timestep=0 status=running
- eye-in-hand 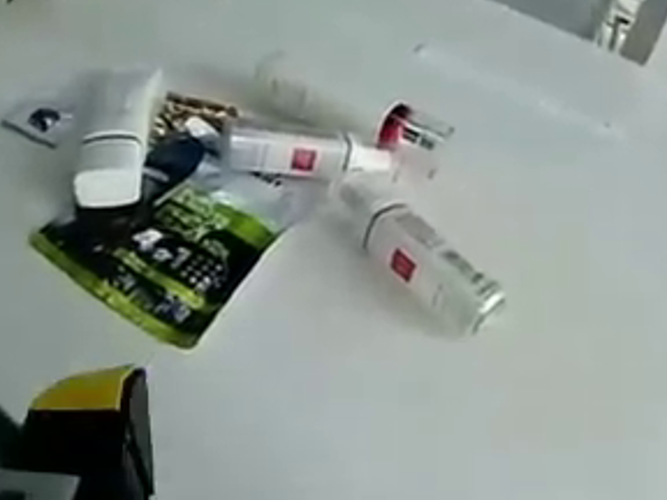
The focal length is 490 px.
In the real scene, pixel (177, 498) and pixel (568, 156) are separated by 448 mm, point to point.
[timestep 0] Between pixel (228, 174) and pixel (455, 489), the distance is 224 mm.
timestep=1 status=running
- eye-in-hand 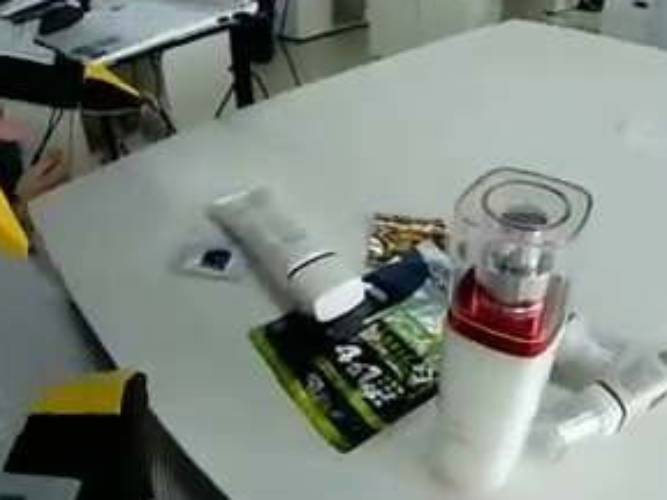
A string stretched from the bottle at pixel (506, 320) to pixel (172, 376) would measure 227 mm.
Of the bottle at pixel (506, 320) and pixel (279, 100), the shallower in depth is the bottle at pixel (506, 320).
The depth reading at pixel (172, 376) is 299 mm.
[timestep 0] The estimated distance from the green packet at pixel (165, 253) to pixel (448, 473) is 172 mm.
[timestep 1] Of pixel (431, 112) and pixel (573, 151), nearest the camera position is pixel (573, 151).
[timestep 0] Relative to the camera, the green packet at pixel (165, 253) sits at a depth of 248 mm.
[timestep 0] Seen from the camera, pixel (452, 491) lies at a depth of 183 mm.
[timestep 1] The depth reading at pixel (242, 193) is 472 mm.
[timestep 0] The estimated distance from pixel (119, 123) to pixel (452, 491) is 265 mm.
